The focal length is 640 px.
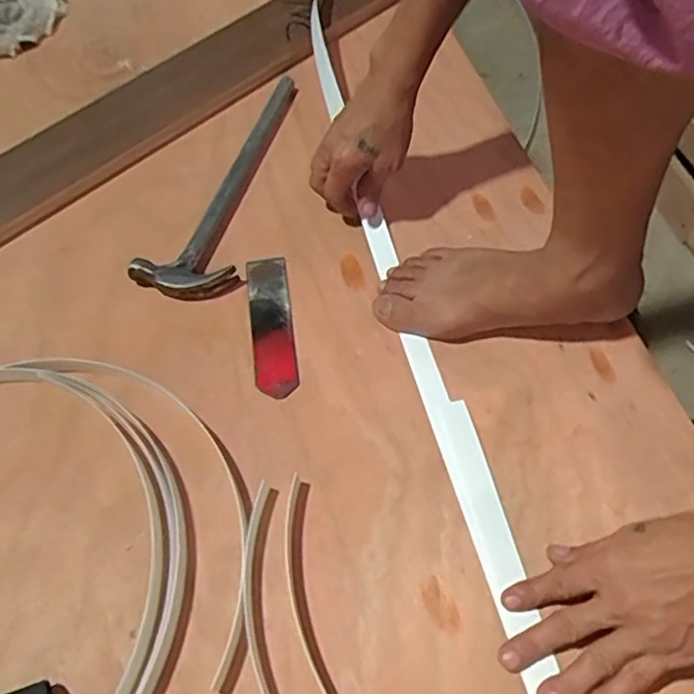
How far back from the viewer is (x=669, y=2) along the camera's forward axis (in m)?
0.236

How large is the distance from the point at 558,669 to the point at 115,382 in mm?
416

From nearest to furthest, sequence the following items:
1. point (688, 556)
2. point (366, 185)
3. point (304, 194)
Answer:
point (688, 556)
point (366, 185)
point (304, 194)

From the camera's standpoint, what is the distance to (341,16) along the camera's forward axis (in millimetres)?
746

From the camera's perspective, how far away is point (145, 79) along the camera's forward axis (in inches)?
27.82

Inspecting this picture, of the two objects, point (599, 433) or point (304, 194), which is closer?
point (599, 433)

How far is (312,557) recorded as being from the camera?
1.606 ft

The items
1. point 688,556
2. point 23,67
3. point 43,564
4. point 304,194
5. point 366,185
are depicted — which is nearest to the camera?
point 688,556

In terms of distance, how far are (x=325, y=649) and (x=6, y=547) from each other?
266 mm

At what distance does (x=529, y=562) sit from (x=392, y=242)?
1.030 feet

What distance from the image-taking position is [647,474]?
0.493 metres

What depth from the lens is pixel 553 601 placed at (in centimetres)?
44.7

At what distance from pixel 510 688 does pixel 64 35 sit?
33.99 inches

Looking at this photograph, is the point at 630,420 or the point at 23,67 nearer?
the point at 630,420

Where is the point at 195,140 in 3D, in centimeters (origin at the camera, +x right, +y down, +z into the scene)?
(-16.9, -23.0, 70.6)

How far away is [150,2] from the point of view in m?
0.824

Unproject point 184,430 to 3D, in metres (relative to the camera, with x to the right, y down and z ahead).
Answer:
(-0.136, 0.070, 0.533)

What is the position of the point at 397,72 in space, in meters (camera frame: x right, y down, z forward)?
(0.043, -0.231, 0.535)

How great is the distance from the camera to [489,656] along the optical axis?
447 millimetres

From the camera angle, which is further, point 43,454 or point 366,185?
point 366,185

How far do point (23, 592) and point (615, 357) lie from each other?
20.21 inches

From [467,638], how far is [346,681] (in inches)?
3.56

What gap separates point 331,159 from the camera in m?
0.583
